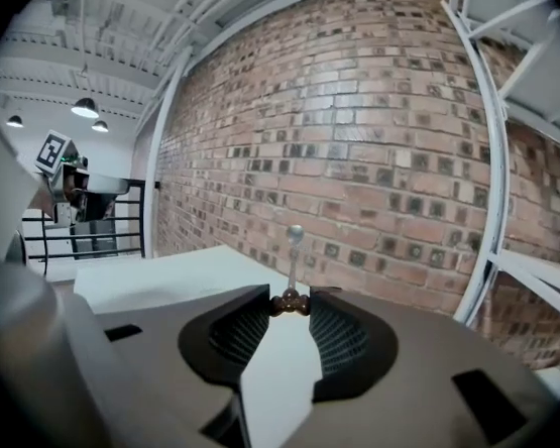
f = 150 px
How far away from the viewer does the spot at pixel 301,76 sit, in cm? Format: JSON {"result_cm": 45.4}
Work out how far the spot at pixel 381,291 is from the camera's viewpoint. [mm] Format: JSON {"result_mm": 377}
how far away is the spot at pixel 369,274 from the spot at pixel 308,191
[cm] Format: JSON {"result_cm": 32.4}
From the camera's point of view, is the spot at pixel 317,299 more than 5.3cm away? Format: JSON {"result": true}
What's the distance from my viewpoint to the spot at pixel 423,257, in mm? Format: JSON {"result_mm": 309}
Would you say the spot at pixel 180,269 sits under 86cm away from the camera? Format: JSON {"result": true}
